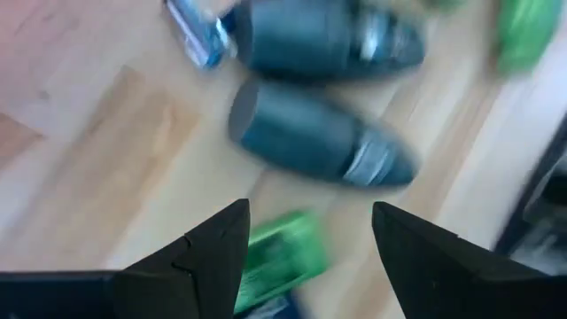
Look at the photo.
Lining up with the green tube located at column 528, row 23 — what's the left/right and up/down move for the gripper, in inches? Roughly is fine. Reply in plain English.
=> Needs 6 inches to the right and 3 inches up to point at the green tube located at column 528, row 23.
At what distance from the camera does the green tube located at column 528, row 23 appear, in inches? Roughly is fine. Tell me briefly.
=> Looks like 7 inches.
